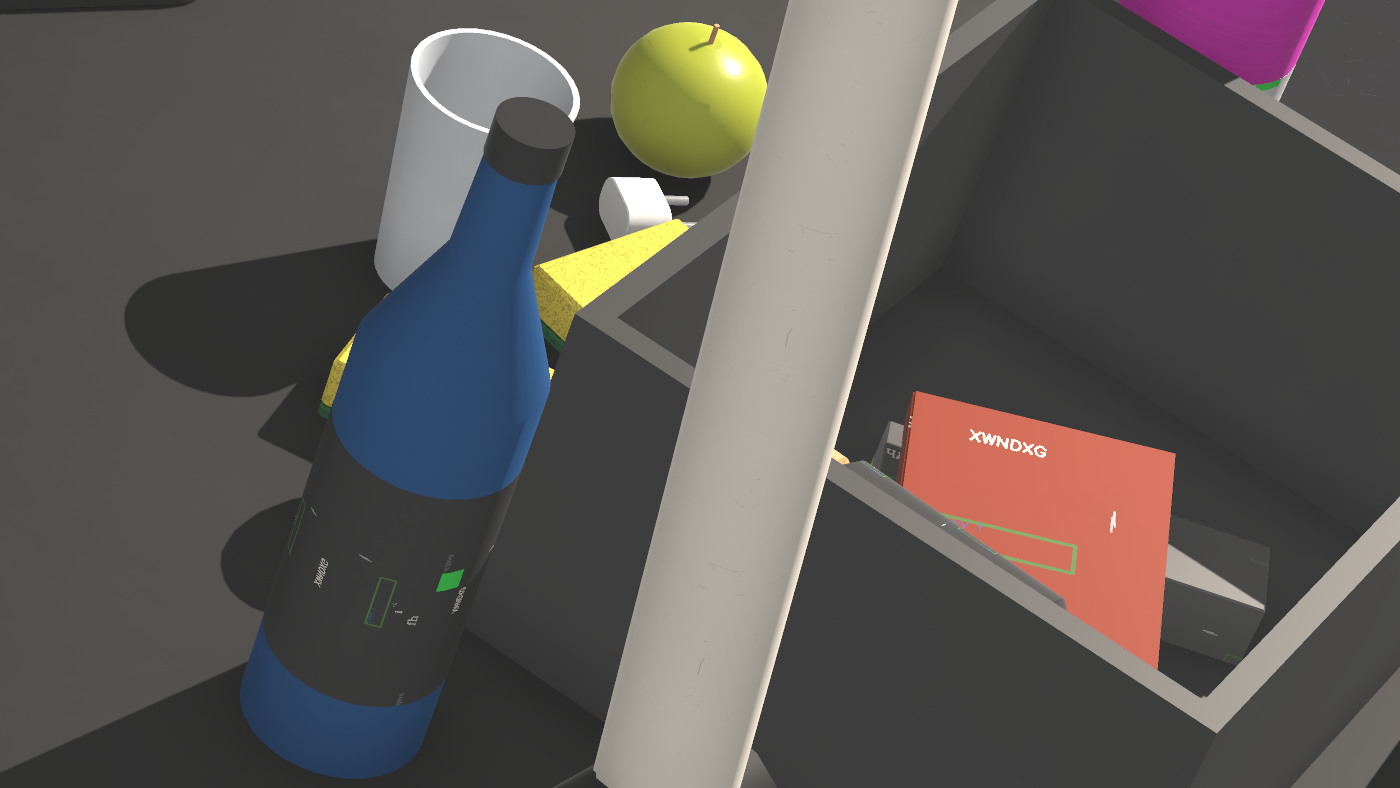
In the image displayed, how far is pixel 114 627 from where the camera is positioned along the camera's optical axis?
6.454ft

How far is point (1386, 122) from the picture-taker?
387.4 centimetres

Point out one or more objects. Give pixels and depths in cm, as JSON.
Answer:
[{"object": "plug", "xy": [635, 205], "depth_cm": 224.8}]

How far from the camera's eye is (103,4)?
7.475 feet

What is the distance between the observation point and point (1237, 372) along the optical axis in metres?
2.253

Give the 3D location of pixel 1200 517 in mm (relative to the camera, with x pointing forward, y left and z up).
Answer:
(2228, -226, -56)

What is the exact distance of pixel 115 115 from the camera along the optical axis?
7.291 ft

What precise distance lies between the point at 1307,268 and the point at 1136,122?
101mm

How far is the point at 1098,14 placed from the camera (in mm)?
2211

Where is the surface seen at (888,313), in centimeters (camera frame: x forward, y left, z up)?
(227.6, -8.7, 3.7)

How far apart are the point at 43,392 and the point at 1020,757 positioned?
45.1 cm

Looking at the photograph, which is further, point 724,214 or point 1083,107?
point 1083,107

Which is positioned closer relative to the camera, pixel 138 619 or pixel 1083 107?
pixel 138 619

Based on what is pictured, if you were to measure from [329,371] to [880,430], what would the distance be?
10.00 inches

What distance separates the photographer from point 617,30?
2392 millimetres

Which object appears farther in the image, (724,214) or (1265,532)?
(1265,532)

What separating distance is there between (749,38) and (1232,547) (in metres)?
0.411

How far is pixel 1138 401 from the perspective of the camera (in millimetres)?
2281
